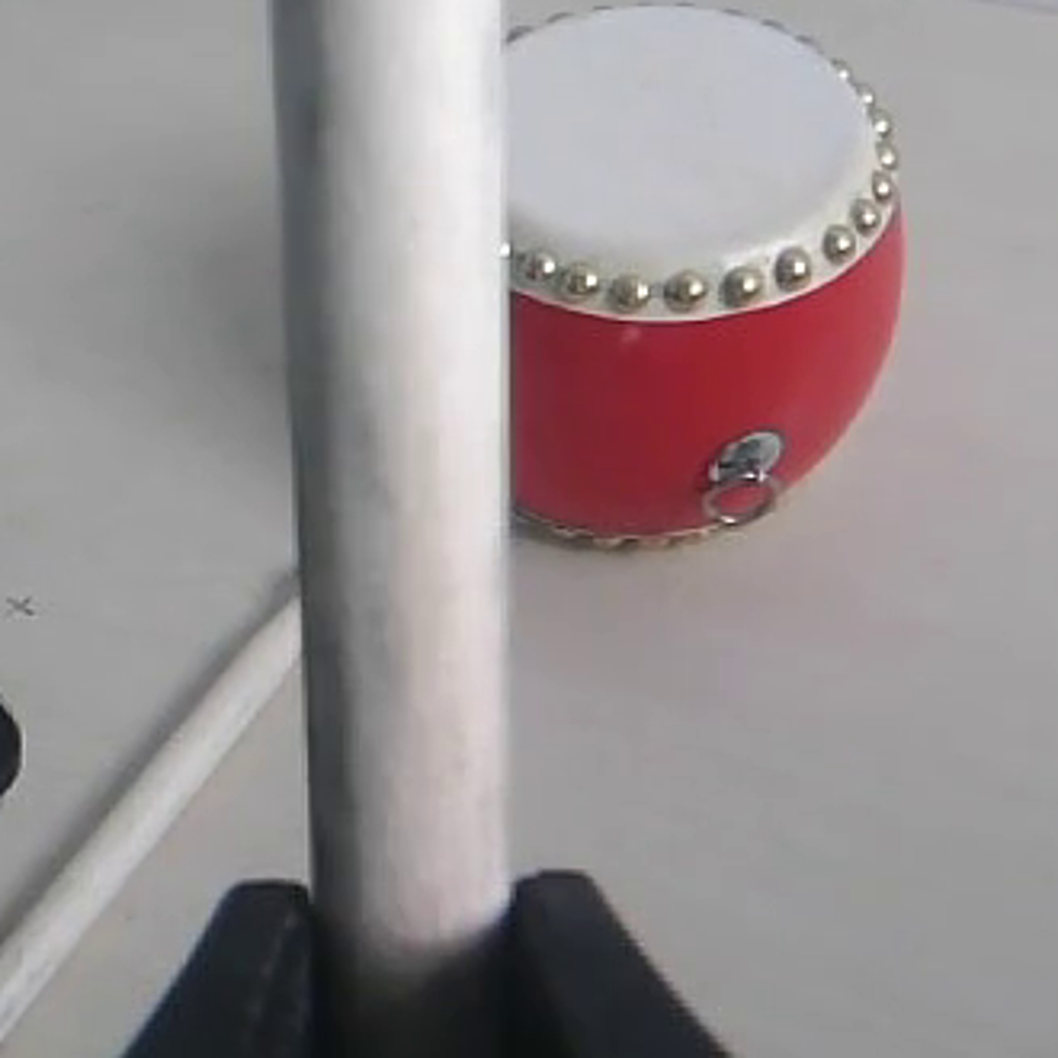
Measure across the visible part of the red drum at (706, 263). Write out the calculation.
Physical size ≈ 14.0 cm
Edges: (703, 10), (710, 529)
Size in the image = √((710 − 703)² + (529 − 10)²) = 519 px
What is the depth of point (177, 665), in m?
0.44
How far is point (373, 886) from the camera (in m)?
0.10
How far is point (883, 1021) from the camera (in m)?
0.36
